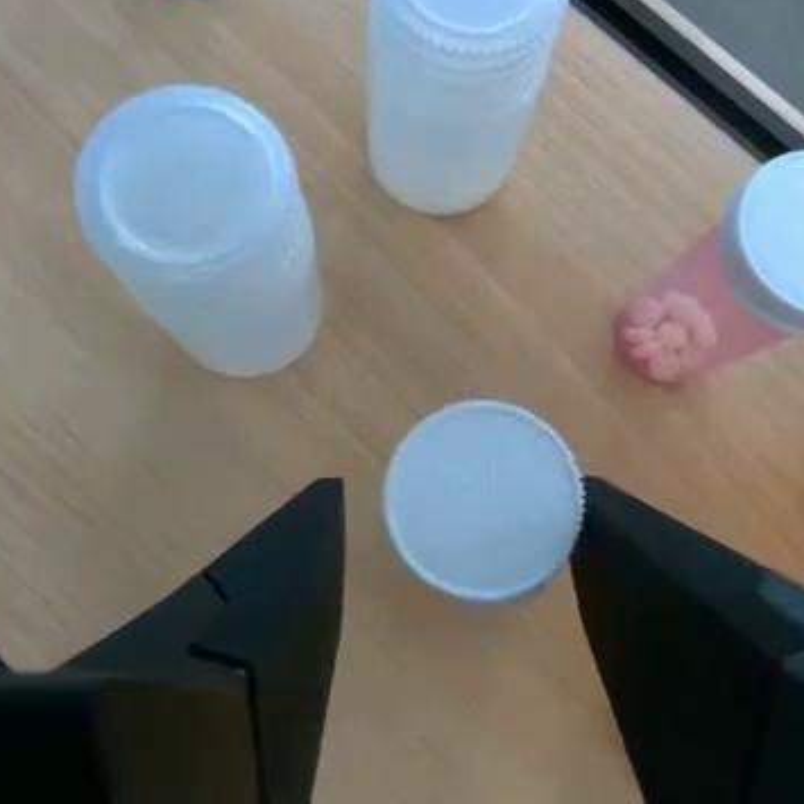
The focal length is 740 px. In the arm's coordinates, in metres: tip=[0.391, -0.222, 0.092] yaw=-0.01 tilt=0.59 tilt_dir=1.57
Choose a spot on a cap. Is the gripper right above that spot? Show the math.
Cap: at (481, 488)
Where the gripper would land: (474, 523)
Error right in the image ≈ 0.000 m
Error up in the image ≈ 0.003 m
Image right, in the arm's axes = (cos(yaw), sin(yaw)) = (cos(-0.01), sin(-0.01)) = (1.000, -0.010)
Image up, in the arm's axes = (-sin(yaw), cos(yaw)) = (0.010, 1.000)
Move = error right × image right + error up × image up = 0.000 × (1.000, -0.010) + 0.003 × (0.010, 1.000) = (0.000, 0.003) m
Target = tip + move = (0.391, -0.222) + (0.000, 0.003) = (0.391, -0.219) m
Length of the move = √(0.000² + 0.003²) = 0.003 m
Lined up (within 0.02 m)? 0.003 < 0.02, so yes
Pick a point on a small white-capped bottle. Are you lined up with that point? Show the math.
Small white-capped bottle: at (193, 216)
Where the gripper would land: (474, 523)
Error right in the image ≈ -0.042 m
Error up in the image ≈ 0.046 m
Image right, in the arm's axes = (cos(yaw), sin(yaw)) = (cos(-0.01), sin(-0.01)) = (1.000, -0.010)
Image up, in the arm's axes = (-sin(yaw), cos(yaw)) = (0.010, 1.000)
Move = error right × image right + error up × image up = -0.042 × (1.000, -0.010) + 0.046 × (0.010, 1.000) = (-0.042, 0.046) m
Target = tip + move = (0.391, -0.222) + (-0.042, 0.046) = (0.349, -0.176) m
Length of the move = √((-0.042)² + 0.046²) = 0.062 m
Lined up (within 0.02 m)? 0.062 ≥ 0.02, so no
